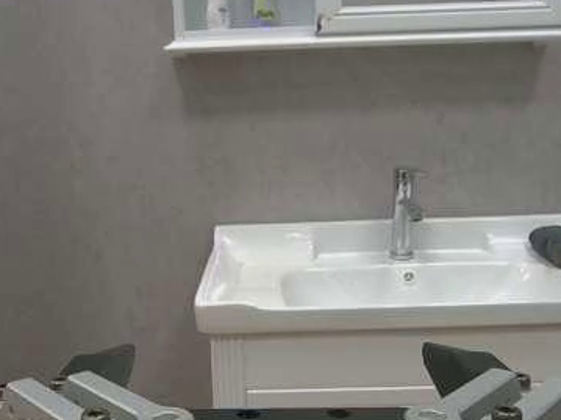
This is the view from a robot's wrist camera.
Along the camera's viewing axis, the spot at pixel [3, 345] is 1.382m out.
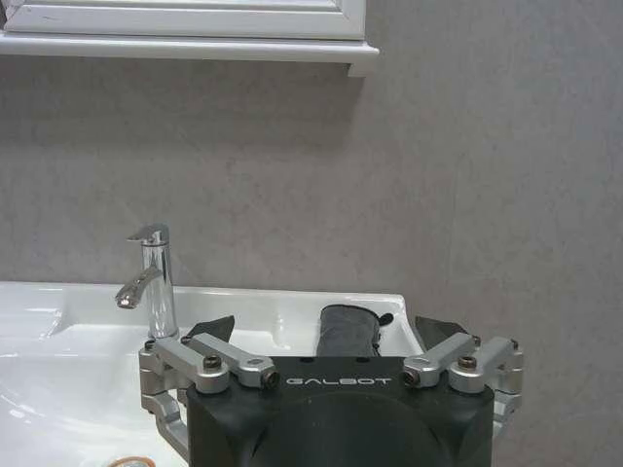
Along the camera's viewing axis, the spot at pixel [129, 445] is 0.549m out.
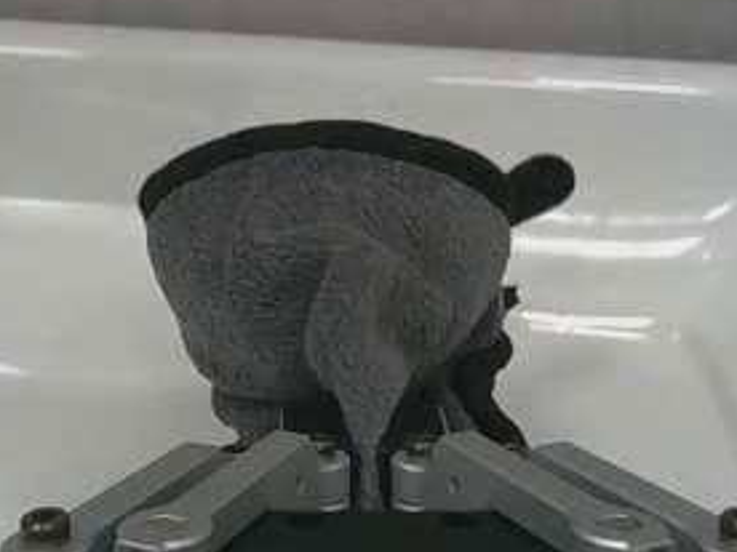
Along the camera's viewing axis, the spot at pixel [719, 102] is 0.397m out.
